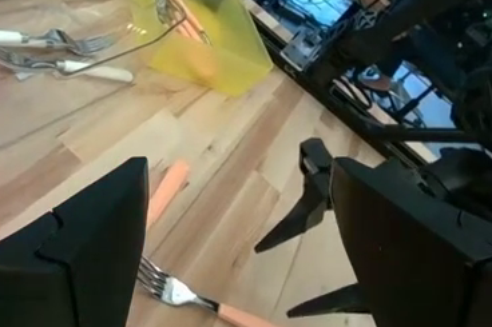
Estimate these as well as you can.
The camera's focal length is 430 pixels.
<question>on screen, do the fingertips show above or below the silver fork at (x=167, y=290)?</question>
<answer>above</answer>
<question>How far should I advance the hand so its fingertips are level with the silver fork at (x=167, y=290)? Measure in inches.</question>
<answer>7.2 inches</answer>
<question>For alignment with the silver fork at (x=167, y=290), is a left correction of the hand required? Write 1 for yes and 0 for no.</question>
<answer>1</answer>
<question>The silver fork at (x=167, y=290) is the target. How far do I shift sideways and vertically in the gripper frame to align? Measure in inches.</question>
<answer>left 1.5 inches, then down 8.3 inches</answer>
